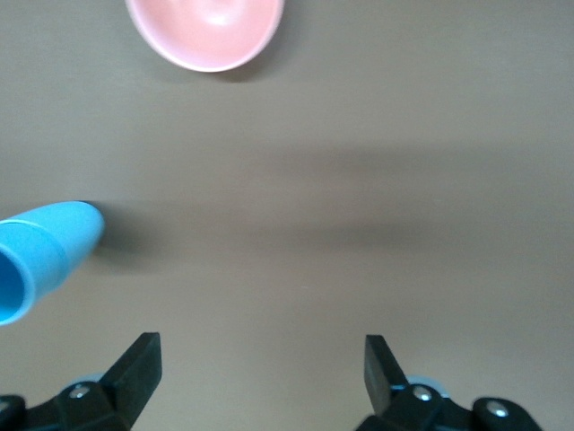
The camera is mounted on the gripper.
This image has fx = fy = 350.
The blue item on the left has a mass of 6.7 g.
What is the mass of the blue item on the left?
6.7 g
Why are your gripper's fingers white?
They aren't white; they're black.
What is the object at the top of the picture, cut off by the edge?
A pink bowl
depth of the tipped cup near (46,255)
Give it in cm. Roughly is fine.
~30 centimeters
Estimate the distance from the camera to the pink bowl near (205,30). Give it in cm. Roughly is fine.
~35 centimeters
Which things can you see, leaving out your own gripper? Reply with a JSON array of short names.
["pink bowl", "blue cup", "grey surface"]
